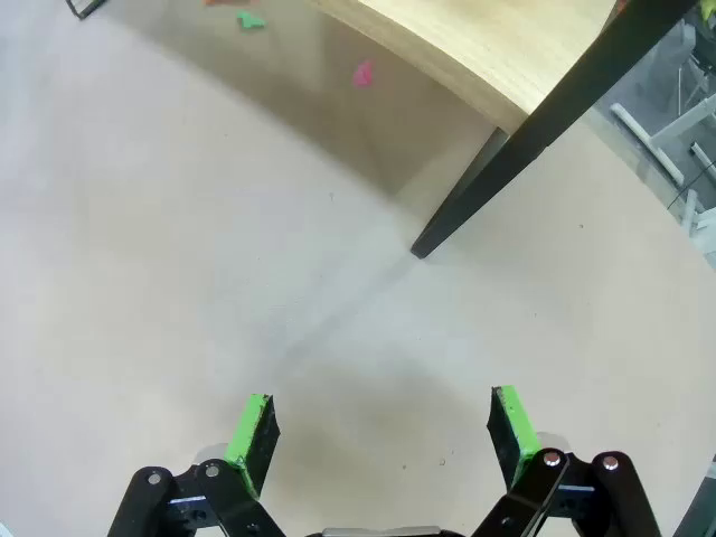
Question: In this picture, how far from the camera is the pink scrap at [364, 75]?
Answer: 292 millimetres

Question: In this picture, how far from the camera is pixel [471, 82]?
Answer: 115 millimetres

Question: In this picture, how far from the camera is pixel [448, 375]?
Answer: 259 millimetres

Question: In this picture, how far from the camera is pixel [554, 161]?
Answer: 295 millimetres

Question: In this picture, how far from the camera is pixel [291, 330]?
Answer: 253 millimetres

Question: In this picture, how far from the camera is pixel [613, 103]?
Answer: 1378 millimetres

